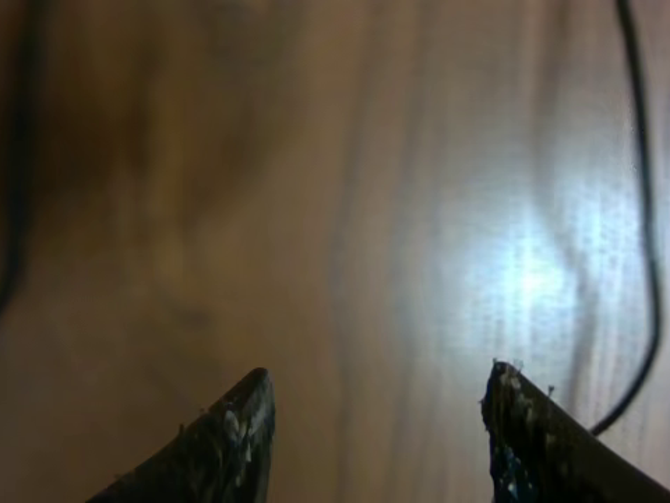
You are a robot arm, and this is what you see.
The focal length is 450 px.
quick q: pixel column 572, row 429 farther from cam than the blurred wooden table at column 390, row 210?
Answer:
No.
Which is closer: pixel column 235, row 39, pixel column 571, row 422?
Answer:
Pixel column 571, row 422.
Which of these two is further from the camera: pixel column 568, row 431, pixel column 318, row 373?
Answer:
Pixel column 318, row 373.
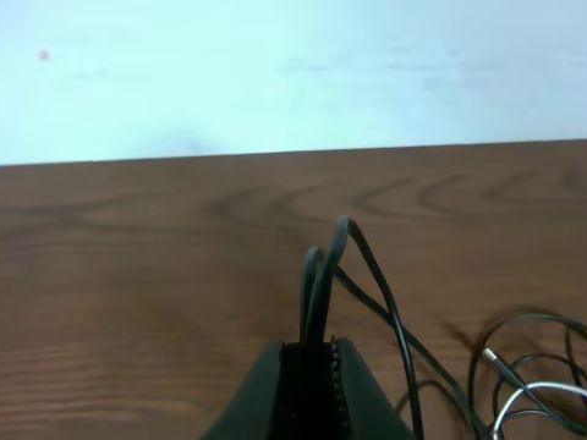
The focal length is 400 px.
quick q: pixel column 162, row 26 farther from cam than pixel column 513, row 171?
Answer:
No.
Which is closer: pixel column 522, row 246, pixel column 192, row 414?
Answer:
Pixel column 192, row 414.
